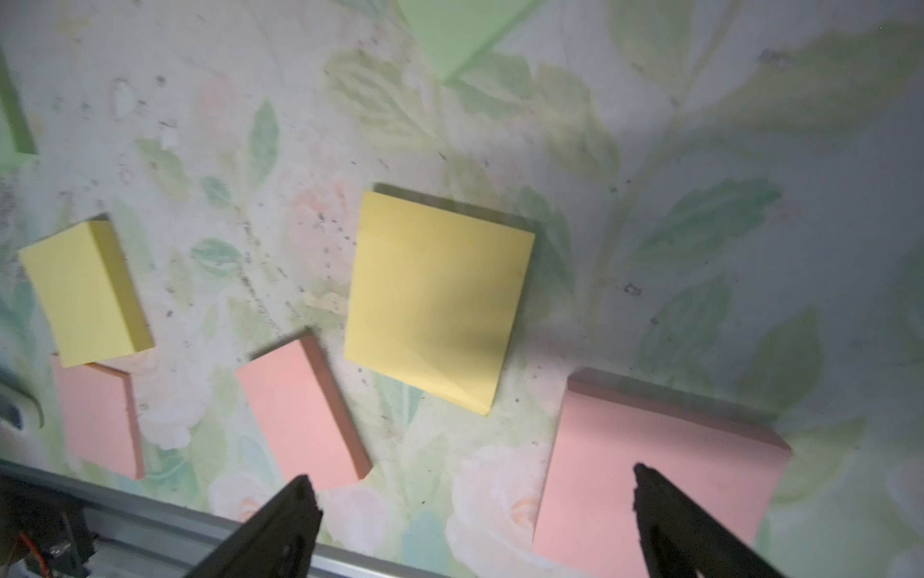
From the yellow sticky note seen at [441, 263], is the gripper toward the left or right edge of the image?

Right

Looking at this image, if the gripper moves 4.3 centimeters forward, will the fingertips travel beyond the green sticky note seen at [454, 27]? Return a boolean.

False

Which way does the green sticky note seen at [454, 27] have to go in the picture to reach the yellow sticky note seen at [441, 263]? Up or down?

Down

